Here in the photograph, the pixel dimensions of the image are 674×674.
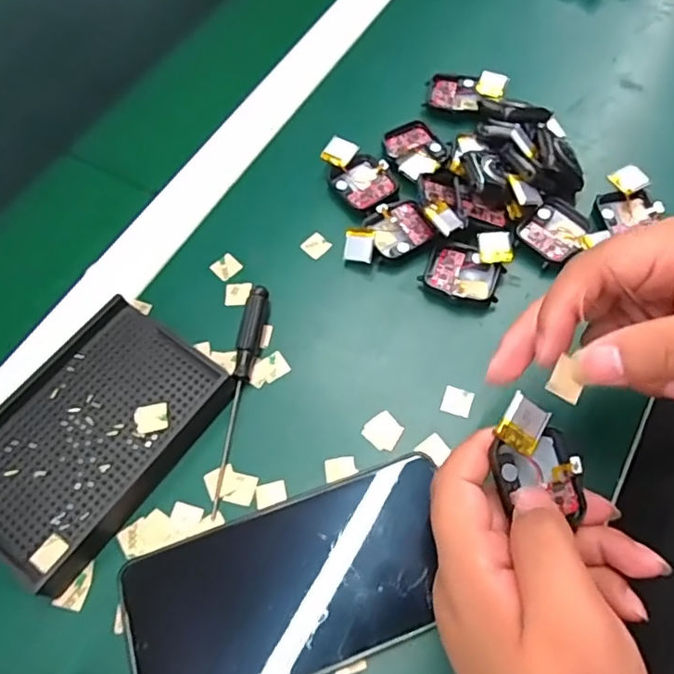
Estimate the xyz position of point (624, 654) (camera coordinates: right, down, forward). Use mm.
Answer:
(95, 105, 195)

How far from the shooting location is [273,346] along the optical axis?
1.173 feet

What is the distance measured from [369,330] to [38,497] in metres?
0.198

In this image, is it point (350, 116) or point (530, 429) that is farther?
point (350, 116)

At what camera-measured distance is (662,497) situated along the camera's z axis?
34.4 cm

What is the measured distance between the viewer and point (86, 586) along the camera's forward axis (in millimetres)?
305

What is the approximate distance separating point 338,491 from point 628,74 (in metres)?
0.375

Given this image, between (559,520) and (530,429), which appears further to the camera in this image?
(530,429)

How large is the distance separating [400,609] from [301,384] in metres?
0.129

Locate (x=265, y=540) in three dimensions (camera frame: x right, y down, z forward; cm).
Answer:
(-3.5, 9.9, 29.6)

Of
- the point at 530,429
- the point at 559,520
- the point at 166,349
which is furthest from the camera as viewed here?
the point at 166,349

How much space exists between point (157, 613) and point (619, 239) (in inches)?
10.45

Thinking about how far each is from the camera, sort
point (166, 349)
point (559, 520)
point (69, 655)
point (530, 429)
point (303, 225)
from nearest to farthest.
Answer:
1. point (559, 520)
2. point (530, 429)
3. point (69, 655)
4. point (166, 349)
5. point (303, 225)

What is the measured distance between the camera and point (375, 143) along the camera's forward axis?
1.344 feet

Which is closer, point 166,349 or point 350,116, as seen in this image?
point 166,349

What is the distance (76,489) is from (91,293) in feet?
0.431

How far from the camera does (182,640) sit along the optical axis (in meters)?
0.279

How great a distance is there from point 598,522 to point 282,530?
0.148 metres

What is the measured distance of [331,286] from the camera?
0.374 metres

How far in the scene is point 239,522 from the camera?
30.0 centimetres

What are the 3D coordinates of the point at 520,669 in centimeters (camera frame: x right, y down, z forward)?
(6.3, 11.4, 20.5)

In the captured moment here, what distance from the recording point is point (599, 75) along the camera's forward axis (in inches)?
17.11

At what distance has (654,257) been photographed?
0.233m
